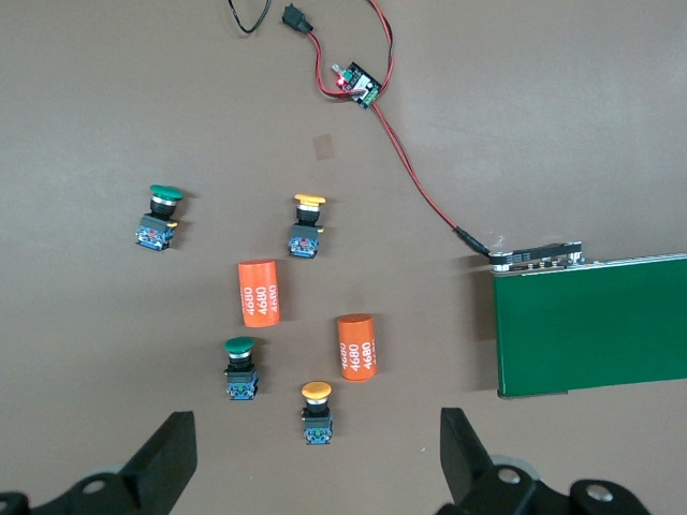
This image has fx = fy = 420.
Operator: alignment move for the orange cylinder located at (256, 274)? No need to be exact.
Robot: Left by 10 centimeters and up by 2 centimeters
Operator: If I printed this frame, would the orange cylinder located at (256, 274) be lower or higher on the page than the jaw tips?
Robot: Higher
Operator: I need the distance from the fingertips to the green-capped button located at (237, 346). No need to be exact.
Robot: 40 centimeters
